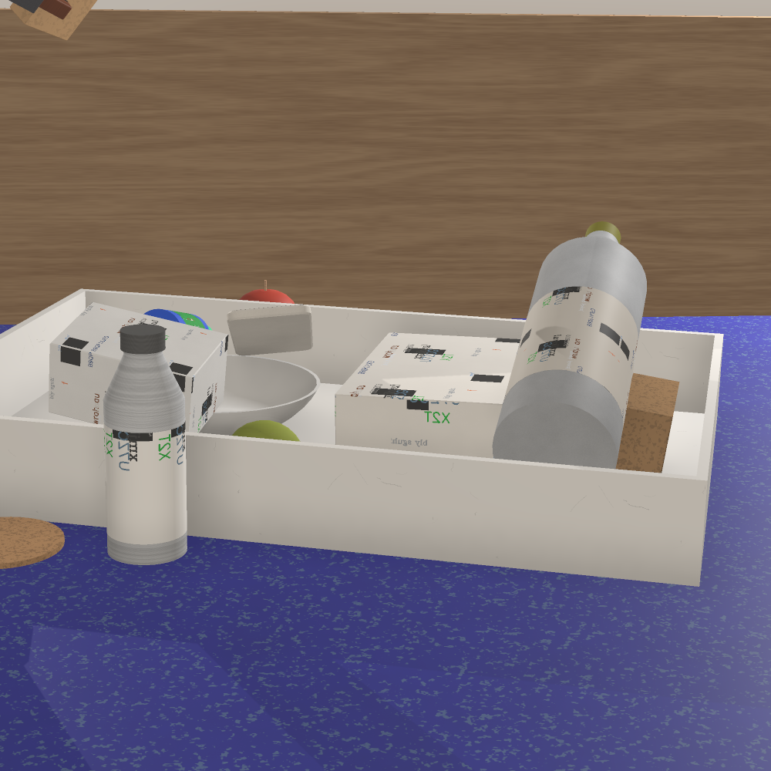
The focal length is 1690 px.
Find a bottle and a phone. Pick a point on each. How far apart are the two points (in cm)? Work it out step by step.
Bottle: pixel (575, 355), depth ≈ 120.8 cm
Phone: pixel (271, 329), depth ≈ 142.2 cm
Offset in the image plane ≈ 23.3 cm
Depth offset = 142.2 − 120.8 = 21.4 cm
Total distance = √(offset in the image plane² + depth offset²) = √(23.3² + 21.4²) = 31.6 cm
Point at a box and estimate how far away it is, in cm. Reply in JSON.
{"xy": [647, 423], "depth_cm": 126.2}
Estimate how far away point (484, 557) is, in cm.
115.8
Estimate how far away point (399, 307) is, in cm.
197.1
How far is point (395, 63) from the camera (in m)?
1.891
